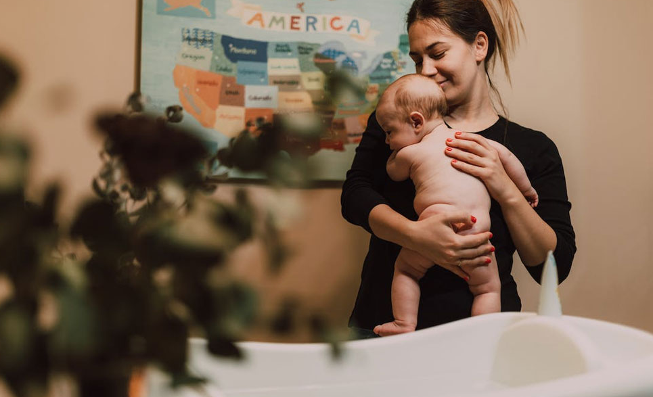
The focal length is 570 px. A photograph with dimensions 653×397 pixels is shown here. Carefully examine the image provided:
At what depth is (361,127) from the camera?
195 centimetres

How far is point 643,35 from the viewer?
2.19m

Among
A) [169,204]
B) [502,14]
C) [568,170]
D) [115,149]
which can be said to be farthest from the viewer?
[568,170]

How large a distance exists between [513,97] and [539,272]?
0.80 m

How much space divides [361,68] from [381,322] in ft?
2.90

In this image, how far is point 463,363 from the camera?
95 cm

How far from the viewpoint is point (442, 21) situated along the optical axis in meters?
1.52

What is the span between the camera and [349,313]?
1.94 m

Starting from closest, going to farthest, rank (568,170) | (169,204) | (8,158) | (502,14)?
(8,158) → (169,204) → (502,14) → (568,170)

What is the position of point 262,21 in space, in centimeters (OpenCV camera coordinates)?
(-21, -58, 187)

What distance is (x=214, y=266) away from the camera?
0.90 ft

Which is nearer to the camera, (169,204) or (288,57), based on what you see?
(169,204)

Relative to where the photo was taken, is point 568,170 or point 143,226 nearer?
point 143,226

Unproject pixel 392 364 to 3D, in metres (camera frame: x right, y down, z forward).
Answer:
(0.11, 0.26, 0.90)

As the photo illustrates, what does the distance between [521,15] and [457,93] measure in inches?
29.9

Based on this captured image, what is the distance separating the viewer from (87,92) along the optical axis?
5.87 ft

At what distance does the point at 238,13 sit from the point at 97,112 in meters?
1.65

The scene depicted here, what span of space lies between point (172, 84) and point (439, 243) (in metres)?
1.01

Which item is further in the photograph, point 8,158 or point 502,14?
point 502,14

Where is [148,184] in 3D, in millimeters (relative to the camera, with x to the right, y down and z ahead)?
(-86, -7, 277)

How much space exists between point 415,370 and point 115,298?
28.8 inches

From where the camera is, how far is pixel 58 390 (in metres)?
0.26

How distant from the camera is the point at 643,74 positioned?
220cm
